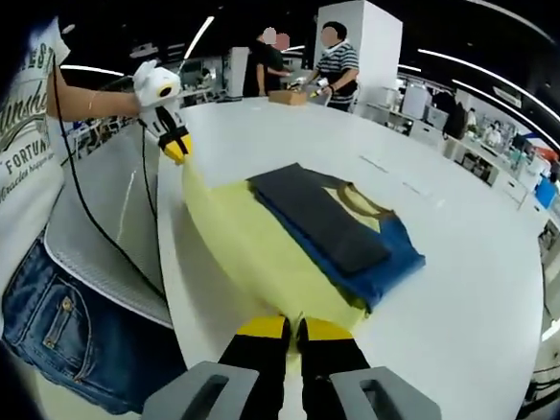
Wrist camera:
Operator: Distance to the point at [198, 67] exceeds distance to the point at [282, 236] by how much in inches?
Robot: 158.7 inches
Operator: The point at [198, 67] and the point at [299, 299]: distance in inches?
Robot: 247.2 inches
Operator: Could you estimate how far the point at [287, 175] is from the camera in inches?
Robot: 17.2 inches
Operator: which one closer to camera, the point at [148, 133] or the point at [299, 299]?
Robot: the point at [299, 299]
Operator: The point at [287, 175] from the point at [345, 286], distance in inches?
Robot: 10.9 inches
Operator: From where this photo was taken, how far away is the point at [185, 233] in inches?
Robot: 12.0 inches
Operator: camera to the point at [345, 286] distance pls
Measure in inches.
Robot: 9.0 inches
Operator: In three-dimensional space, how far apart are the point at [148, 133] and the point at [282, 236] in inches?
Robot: 11.3 inches
